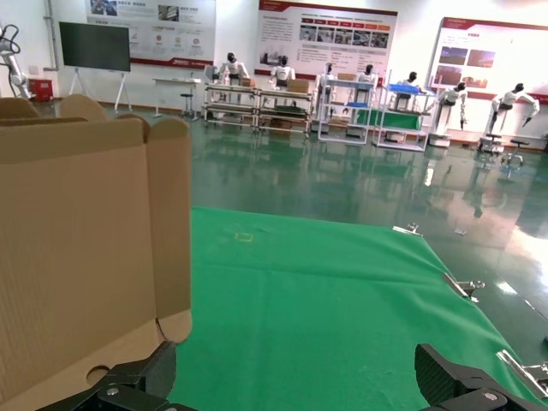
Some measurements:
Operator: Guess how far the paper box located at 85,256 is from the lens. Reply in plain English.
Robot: The paper box located at 85,256 sits 1.1 feet from the camera.
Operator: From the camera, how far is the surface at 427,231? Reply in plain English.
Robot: The depth of the surface at 427,231 is 9.8 feet.
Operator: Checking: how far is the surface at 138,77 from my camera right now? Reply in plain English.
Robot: Seen from the camera, the surface at 138,77 lies at a depth of 19.2 feet.
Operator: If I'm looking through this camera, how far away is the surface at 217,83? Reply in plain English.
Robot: The distance between the lens and the surface at 217,83 is 18.4 feet.
